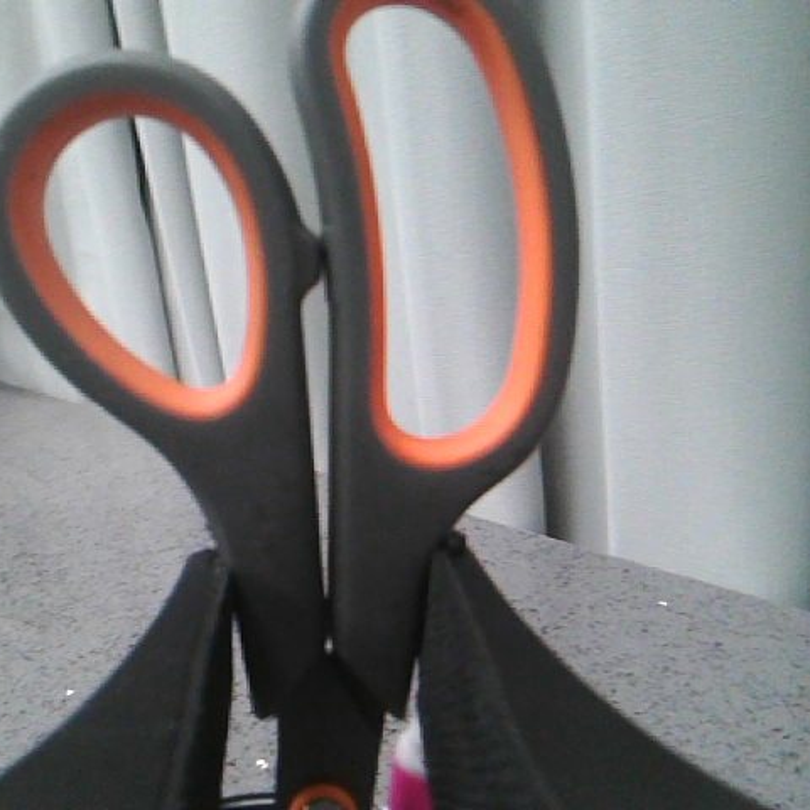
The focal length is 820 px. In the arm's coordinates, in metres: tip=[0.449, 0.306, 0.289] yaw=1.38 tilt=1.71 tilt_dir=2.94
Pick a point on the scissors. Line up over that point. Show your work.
Scissors: pixel (341, 338)
Going straight down, the gripper lands at: (355, 745)
Error right in the image ≈ 0.006 m
Error up in the image ≈ -0.011 m (measured parallel to the ground, though from here the point appears above the landing spot)
Image right, in the arm's axes = (cos(yaw), sin(yaw)) = (cos(1.38), sin(1.38)) = (0.190, 0.982)
Image up, in the arm's axes = (-sin(yaw), cos(yaw)) = (-0.982, 0.190)
Move = error right × image right + error up × image up = 0.006 × (0.190, 0.982) + (-0.011) × (-0.982, 0.190) = (0.012, 0.004) m
Goal = tip + move = (0.449, 0.306) + (0.012, 0.004) = (0.461, 0.310) m
Distance to move = √(0.012² + 0.004²) = 0.013 m
Lined up already (within 0.02 m)? 0.013 < 0.02, so yes
